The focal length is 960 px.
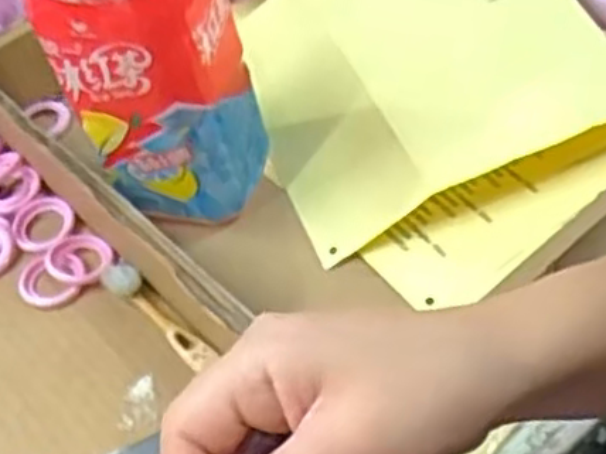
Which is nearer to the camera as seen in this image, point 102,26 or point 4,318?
point 102,26

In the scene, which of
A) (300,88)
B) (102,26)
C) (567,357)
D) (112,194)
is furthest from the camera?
(300,88)

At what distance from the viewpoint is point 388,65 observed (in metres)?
0.571

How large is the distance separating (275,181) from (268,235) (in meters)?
0.040

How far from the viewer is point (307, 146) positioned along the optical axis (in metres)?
0.579

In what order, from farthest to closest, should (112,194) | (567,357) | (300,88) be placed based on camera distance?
1. (300,88)
2. (112,194)
3. (567,357)

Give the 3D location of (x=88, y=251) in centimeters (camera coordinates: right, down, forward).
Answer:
(-12.5, 1.4, 56.6)

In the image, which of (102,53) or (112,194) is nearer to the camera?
(102,53)

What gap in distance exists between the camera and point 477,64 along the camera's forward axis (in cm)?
57.1

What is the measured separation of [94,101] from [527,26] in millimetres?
272

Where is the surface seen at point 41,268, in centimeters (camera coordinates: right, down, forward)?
(-14.8, 2.3, 55.4)

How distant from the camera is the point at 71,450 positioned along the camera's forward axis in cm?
48.6

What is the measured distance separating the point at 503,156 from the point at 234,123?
0.150m

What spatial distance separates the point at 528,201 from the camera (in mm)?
550

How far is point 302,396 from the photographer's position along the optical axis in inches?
10.93

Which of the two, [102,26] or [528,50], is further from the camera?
[528,50]

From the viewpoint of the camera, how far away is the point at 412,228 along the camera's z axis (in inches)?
21.11

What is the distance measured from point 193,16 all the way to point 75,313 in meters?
0.177

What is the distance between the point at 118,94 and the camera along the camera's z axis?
49.0 centimetres

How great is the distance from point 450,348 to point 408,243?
0.257 m

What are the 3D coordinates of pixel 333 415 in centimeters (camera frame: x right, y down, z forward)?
(0.9, 5.3, 27.0)

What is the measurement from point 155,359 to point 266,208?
118mm

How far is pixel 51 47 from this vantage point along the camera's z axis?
1.568ft
